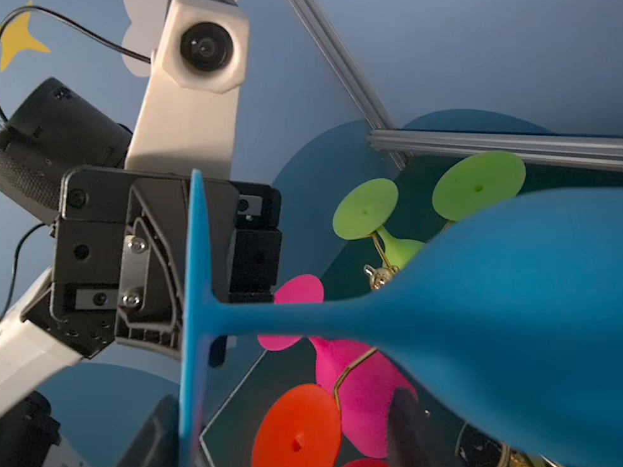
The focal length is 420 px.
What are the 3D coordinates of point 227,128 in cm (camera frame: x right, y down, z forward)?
(-3.7, -4.5, 18.2)

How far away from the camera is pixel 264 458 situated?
12.78 inches

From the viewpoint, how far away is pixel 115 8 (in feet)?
2.18

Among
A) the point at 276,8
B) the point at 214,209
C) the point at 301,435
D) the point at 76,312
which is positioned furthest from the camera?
the point at 276,8

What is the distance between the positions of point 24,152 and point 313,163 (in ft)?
2.38

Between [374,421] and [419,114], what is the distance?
61.5 centimetres

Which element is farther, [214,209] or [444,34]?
[444,34]

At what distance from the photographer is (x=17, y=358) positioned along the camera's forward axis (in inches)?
12.84

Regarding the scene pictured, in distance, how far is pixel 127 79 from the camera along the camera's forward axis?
701 millimetres

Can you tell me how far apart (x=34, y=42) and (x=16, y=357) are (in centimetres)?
52.4

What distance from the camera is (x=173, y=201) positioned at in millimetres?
167

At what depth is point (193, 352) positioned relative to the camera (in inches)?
3.26

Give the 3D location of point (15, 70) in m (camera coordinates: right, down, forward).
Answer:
(-0.473, -0.243, 0.614)

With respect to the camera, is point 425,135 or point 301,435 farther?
point 425,135

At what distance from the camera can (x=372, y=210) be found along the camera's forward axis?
429 millimetres

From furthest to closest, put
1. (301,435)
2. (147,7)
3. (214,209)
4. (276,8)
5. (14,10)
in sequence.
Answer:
1. (276,8)
2. (147,7)
3. (14,10)
4. (301,435)
5. (214,209)

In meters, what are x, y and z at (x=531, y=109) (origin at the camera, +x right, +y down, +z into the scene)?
(0.344, -0.188, 0.681)

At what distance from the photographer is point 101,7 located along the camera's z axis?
2.145 feet

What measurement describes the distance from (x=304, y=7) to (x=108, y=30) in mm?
383

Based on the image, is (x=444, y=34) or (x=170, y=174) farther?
(x=444, y=34)

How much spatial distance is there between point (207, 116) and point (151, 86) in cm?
2.6

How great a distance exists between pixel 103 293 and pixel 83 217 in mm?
36

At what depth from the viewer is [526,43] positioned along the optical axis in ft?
1.94
